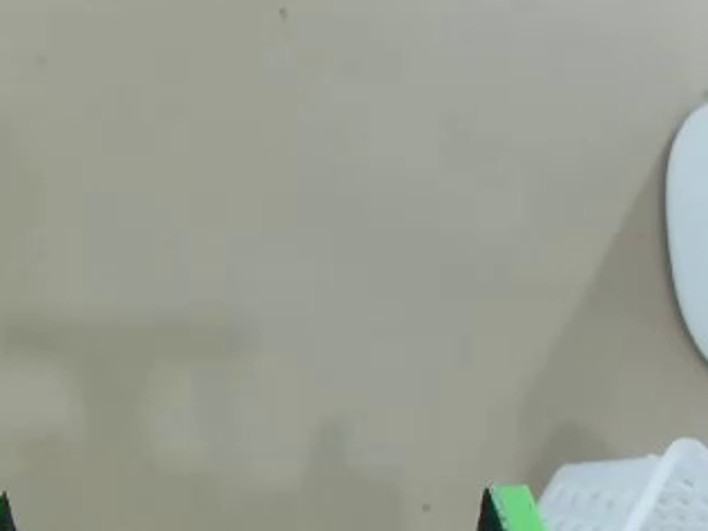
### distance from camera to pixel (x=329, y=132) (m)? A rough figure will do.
0.29 m

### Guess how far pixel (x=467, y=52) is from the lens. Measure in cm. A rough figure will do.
31 cm

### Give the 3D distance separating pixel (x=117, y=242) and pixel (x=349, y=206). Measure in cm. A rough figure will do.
8 cm

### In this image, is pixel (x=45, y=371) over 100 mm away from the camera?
yes

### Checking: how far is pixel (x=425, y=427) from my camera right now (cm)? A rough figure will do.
28 cm

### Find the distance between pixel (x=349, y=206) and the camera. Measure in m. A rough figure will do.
0.29 m

